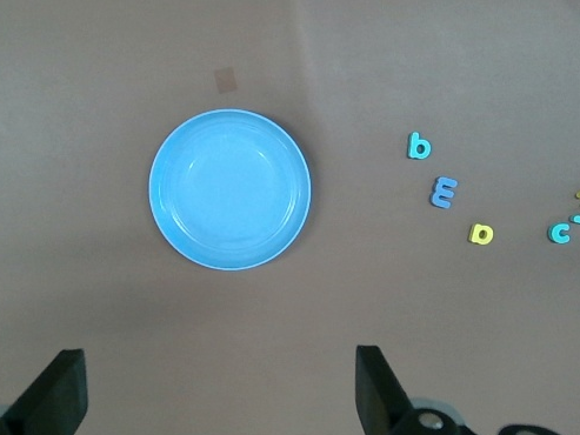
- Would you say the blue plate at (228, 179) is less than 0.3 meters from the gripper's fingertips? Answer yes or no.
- no
